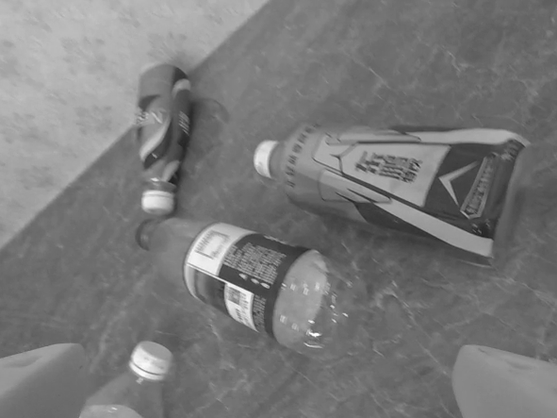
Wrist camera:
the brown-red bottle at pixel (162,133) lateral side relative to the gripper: left
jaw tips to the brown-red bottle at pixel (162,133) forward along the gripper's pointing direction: 32 cm
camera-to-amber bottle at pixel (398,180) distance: 20 cm
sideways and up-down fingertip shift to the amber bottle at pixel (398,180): right 7 cm, up 0 cm
